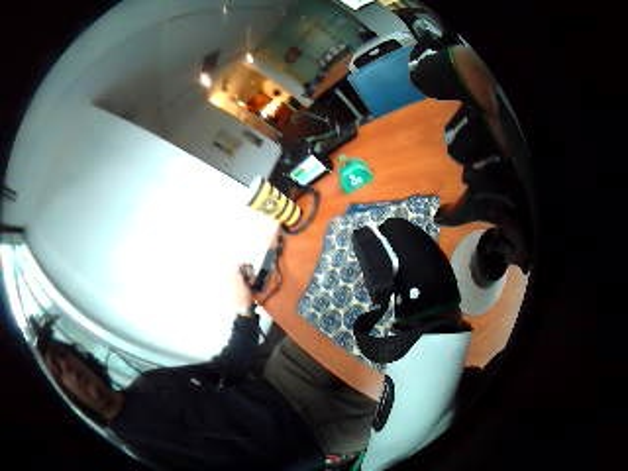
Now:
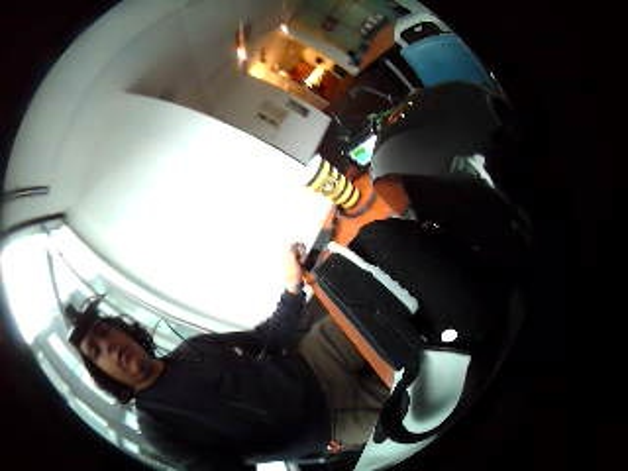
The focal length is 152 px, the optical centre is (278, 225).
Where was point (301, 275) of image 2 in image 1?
[251, 297]
